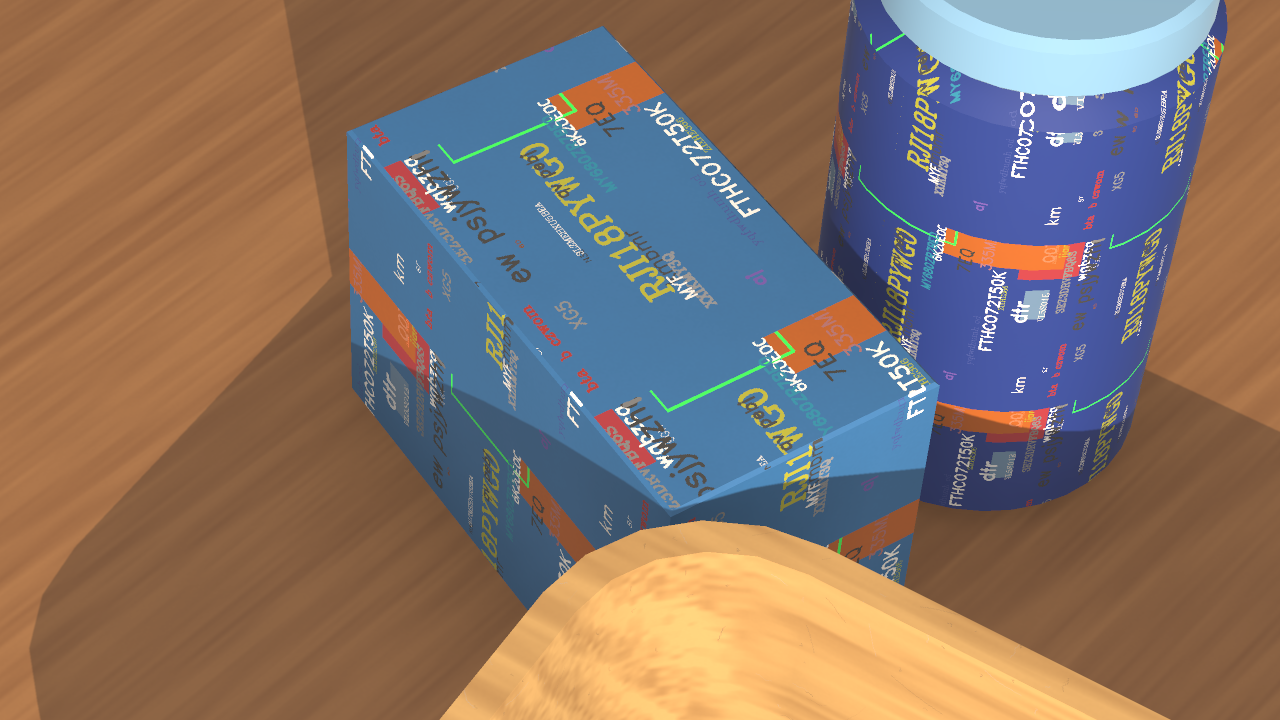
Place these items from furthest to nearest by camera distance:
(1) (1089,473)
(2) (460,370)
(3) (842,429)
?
(1) (1089,473), (2) (460,370), (3) (842,429)

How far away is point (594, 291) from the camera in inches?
26.46

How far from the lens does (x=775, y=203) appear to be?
0.808 metres

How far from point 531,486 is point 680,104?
0.168 metres

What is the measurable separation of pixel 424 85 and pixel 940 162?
0.200 meters

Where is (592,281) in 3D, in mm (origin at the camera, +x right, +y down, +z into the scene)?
(-10, -16, 674)

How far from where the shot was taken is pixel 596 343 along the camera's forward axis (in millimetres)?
663

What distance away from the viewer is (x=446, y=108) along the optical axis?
70.5 centimetres

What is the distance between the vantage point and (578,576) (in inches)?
24.44

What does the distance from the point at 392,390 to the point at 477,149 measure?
69mm

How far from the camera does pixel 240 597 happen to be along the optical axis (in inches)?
28.36

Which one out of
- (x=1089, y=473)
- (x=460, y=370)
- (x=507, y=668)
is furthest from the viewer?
(x=1089, y=473)

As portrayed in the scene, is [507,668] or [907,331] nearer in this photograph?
[507,668]

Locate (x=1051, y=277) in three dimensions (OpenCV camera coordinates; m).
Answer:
(0.084, -0.017, 0.683)

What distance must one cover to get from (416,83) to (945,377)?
0.185 meters

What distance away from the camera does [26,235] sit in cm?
78.8

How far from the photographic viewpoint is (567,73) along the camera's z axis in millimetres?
714

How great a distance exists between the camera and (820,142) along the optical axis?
32.38 inches

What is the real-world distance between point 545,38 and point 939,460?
177 millimetres

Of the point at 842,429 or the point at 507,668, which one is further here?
the point at 842,429

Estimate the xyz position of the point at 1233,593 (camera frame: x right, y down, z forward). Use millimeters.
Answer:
(130, 51, 735)

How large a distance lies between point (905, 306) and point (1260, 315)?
0.129 metres
